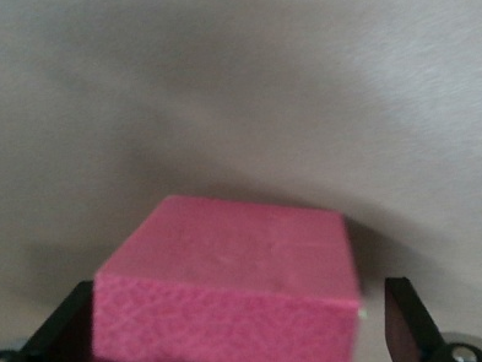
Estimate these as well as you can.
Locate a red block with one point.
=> 232,308
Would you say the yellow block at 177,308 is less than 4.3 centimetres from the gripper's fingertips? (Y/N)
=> not in the image
